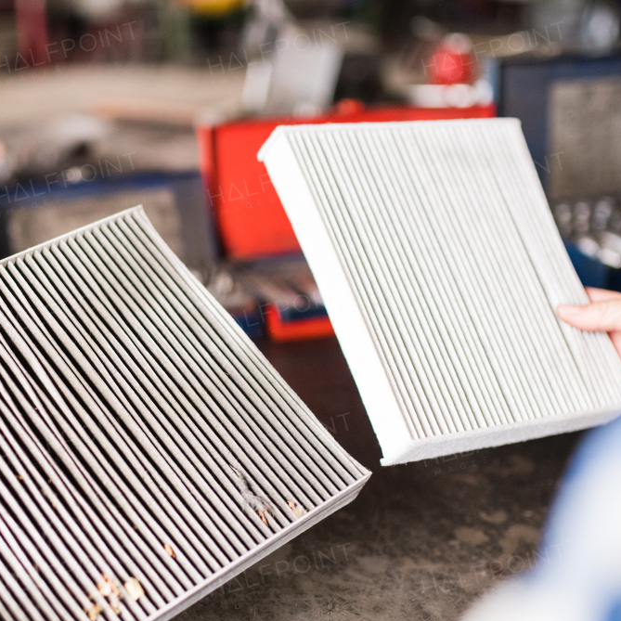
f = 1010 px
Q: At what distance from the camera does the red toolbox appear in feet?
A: 4.0 ft
